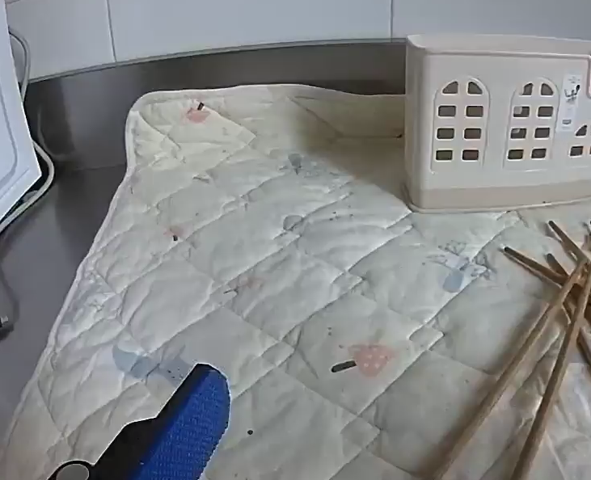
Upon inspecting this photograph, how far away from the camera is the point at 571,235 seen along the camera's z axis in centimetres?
36.2

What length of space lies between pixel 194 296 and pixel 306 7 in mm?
336

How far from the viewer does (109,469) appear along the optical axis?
8.0cm

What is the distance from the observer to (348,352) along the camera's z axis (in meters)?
0.29

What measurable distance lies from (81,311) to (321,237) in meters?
0.20

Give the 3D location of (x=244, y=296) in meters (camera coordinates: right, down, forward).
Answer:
(-0.037, 0.039, 0.349)

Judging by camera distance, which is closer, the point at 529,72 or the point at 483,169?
the point at 529,72

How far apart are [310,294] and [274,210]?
0.397 feet

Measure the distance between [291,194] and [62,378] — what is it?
262 mm

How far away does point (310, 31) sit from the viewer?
1.703ft

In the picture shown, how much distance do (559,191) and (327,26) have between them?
0.999ft

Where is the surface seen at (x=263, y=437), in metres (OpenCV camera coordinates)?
(-0.021, 0.103, 0.250)

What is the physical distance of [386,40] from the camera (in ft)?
1.68

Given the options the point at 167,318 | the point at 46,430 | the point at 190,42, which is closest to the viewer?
the point at 46,430

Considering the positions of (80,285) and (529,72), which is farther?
(80,285)

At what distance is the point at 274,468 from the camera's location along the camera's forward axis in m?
0.23

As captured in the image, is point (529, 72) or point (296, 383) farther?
point (529, 72)

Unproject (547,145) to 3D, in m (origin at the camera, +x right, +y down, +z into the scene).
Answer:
(0.209, -0.081, 0.374)

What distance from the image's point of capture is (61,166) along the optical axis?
0.61 metres

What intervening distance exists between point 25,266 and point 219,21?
0.33 metres

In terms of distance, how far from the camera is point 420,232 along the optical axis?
39.0 cm

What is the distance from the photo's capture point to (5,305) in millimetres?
391

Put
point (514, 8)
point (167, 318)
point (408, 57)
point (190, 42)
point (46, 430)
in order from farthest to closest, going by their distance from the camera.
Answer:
point (190, 42) > point (514, 8) > point (408, 57) > point (167, 318) > point (46, 430)
